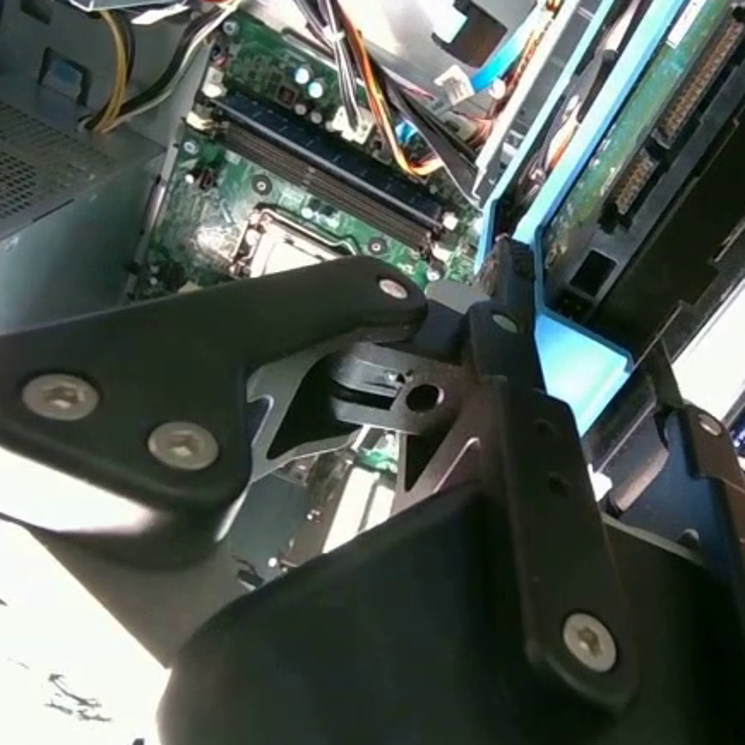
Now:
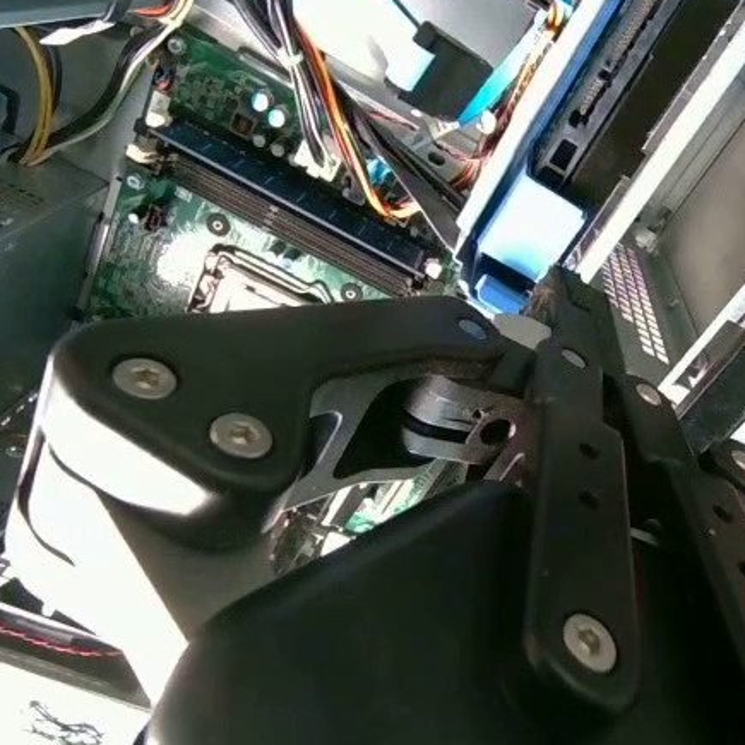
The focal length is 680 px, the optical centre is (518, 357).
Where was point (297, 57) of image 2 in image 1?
[340, 34]
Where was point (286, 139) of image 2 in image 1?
[323, 108]
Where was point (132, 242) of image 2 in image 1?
[186, 201]
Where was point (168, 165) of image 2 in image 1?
[221, 131]
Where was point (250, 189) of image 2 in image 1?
[292, 151]
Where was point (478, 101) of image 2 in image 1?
[491, 71]
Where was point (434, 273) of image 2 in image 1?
[450, 225]
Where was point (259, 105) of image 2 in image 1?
[300, 78]
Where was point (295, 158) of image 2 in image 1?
[332, 124]
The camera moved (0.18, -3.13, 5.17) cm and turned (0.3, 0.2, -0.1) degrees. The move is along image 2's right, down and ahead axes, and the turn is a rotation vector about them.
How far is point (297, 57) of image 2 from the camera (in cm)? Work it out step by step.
In image 1: (340, 34)
Lens distortion: small
With the camera's turn undone = (340, 34) rotated by (-0.3, -0.2, 0.1) degrees = (338, 38)
Disparity in x = 338 - 297 = 41 px
Pixels from centre = 338 - 518 = -180 px
Depth = (focal length * move right - pixels from centre * move ahead) / disparity = (680 * 0.18 - (-180) * 5.17) / 41 = (122.4 - (-930.6)) / 41 = 1053 / 41 = 25.7 cm
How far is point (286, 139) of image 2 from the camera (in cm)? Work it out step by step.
In image 1: (323, 108)
Lens distortion: small
With the camera's turn undone = (323, 108) rotated by (-0.3, -0.2, 0.1) degrees = (321, 111)
Disparity in x = 321 - 286 = 35 px
Pixels from centre = 321 - 518 = -197 px
Depth = (focal length * move right - pixels from centre * move ahead) / disparity = (680 * 0.18 - (-197) * 5.17) / 35 = (122.4 - (-1018.49)) / 35 = 1140.89 / 35 = 32.6 cm
